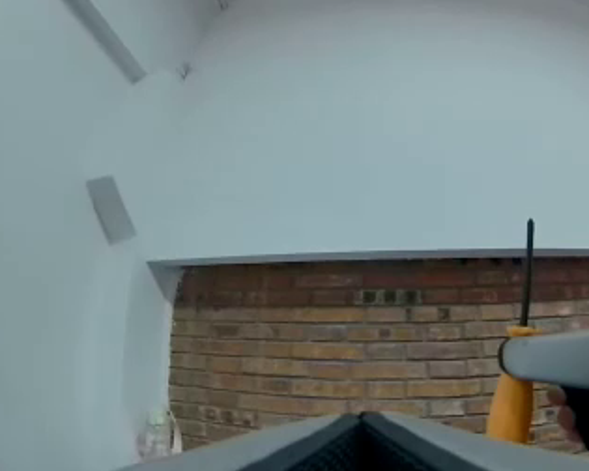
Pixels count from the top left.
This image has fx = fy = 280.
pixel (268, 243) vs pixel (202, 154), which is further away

pixel (202, 154)

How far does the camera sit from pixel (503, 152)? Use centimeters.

75.4 centimeters

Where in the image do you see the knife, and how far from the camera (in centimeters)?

knife not visible

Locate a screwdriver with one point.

(515, 404)

